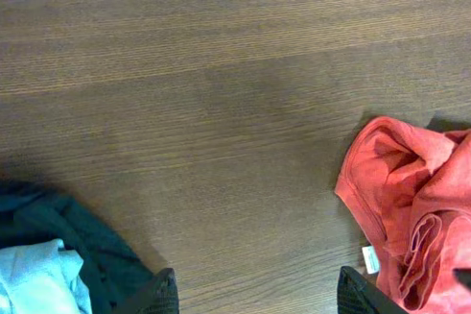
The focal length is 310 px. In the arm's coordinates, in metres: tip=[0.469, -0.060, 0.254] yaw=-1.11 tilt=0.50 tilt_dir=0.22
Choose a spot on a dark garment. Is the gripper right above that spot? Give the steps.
Dark garment: at (58, 226)
Where the gripper would land: (229, 209)
Gap right in the picture ≈ -0.153 m
Gap up in the picture ≈ -0.010 m
Picture right, in the arm's axes = (cos(yaw), sin(yaw)) = (cos(-1.11), sin(-1.11)) = (0.445, -0.896)
Picture up, in the arm's axes = (-sin(yaw), cos(yaw)) = (0.896, 0.445)
Move = gap right × picture right + gap up × picture up = -0.153 × (0.445, -0.896) + (-0.010) × (0.896, 0.445) = (-0.077, 0.133) m
New position = tip + move = (0.469, -0.060) + (-0.077, 0.133) = (0.392, 0.073) m
Length of the move = √((-0.077)² + 0.133²) = 0.154 m
Lined up (within 0.02 m)? 0.154 ≥ 0.02, so no
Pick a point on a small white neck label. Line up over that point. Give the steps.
Small white neck label: at (372, 258)
Where the gripper would land: (229, 209)
Gap right in the picture ≈ 0.175 m
Gap up in the picture ≈ -0.060 m
Picture right, in the arm's axes = (cos(yaw), sin(yaw)) = (cos(-1.11), sin(-1.11)) = (0.445, -0.896)
Picture up, in the arm's axes = (-sin(yaw), cos(yaw)) = (0.896, 0.445)
Move = gap right × picture right + gap up × picture up = 0.175 × (0.445, -0.896) + (-0.060) × (0.896, 0.445) = (0.024, -0.183) m
New position = tip + move = (0.469, -0.060) + (0.024, -0.183) = (0.493, -0.243) m
Length of the move = √(0.024² + (-0.183)²) = 0.185 m
Lined up to begin with (within 0.02 m)? 0.185 ≥ 0.02, so no
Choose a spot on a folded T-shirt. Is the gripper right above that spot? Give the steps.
Folded T-shirt: at (451, 201)
Where the gripper would land: (229, 209)
Gap right in the picture ≈ 0.255 m
Gap up in the picture ≈ 0.012 m
Picture right, in the arm's axes = (cos(yaw), sin(yaw)) = (cos(-1.11), sin(-1.11)) = (0.445, -0.896)
Picture up, in the arm's axes = (-sin(yaw), cos(yaw)) = (0.896, 0.445)
Move = gap right × picture right + gap up × picture up = 0.255 × (0.445, -0.896) + 0.012 × (0.896, 0.445) = (0.124, -0.223) m
New position = tip + move = (0.469, -0.060) + (0.124, -0.223) = (0.593, -0.283) m
Length of the move = √(0.124² + (-0.223)²) = 0.255 m
Lined up (within 0.02 m)? 0.255 ≥ 0.02, so no
